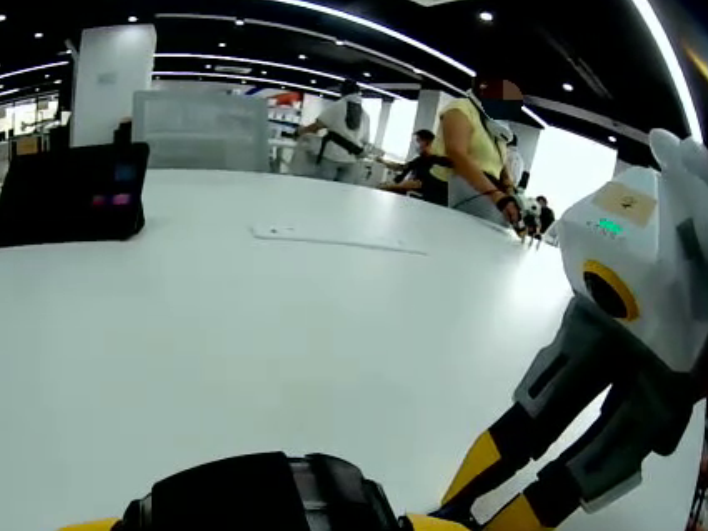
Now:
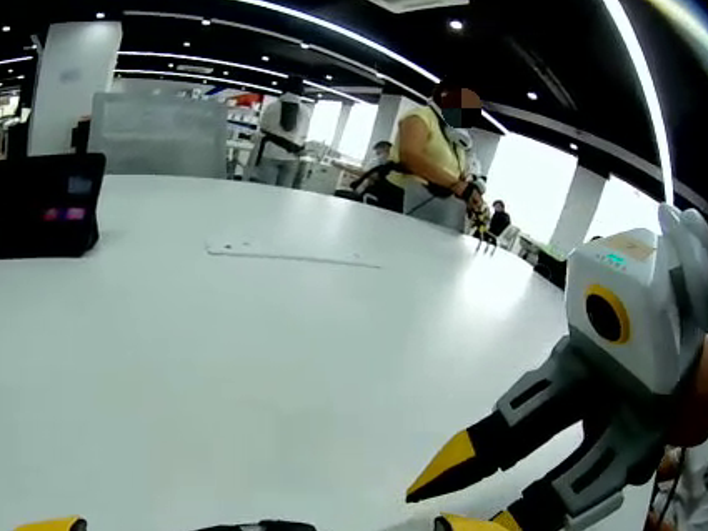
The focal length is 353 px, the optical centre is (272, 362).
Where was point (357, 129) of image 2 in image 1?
[398, 125]
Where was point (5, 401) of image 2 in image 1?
[46, 367]
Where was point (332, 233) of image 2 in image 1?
[375, 221]
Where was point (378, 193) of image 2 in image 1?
[422, 190]
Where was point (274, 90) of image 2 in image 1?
[313, 89]
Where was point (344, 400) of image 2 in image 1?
[387, 373]
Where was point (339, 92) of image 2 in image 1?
[378, 89]
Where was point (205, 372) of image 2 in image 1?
[248, 342]
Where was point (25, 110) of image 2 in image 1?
[65, 113]
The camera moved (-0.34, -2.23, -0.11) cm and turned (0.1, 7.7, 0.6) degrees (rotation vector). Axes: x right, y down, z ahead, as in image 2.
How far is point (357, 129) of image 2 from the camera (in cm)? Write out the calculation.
Match in image 1: (398, 125)
Lens distortion: too large to triangulate
Estimated depth ≈ 559.4 cm
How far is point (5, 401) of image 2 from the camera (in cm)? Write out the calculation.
Match in image 1: (46, 367)
Lens distortion: too large to triangulate
Estimated depth ≈ 19.7 cm
